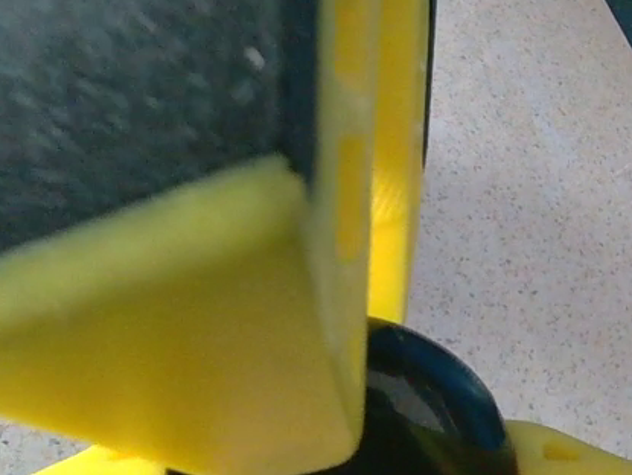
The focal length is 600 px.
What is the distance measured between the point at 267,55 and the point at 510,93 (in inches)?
19.61

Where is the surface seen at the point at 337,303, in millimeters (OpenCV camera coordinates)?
(2, 5, 47)

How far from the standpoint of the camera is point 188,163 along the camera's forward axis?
0.039 meters

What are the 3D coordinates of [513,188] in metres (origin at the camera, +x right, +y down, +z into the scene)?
(0.147, -0.037, 0.439)

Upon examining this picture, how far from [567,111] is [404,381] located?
1.647 ft

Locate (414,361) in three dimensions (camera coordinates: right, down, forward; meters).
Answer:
(0.013, 0.016, 0.076)

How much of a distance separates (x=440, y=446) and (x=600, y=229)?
43.4cm

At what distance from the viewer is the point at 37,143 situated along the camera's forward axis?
1.64 inches

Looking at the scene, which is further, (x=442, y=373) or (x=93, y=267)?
(x=442, y=373)

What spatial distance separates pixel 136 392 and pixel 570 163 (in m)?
0.488

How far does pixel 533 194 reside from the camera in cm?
44.3

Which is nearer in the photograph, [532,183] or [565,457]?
[565,457]

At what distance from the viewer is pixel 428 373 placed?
0.076m

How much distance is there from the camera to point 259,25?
0.120 feet

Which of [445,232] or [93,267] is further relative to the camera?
[445,232]

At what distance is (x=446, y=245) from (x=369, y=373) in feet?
1.053

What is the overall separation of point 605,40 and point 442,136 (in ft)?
0.970

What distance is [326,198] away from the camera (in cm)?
4.1

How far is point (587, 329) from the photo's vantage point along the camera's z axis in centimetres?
39.7

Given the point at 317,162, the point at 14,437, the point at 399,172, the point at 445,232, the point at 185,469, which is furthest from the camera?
the point at 445,232

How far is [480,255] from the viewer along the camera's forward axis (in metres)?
0.393

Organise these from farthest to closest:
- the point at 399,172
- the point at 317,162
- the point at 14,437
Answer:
the point at 14,437, the point at 399,172, the point at 317,162

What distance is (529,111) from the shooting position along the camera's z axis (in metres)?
0.491
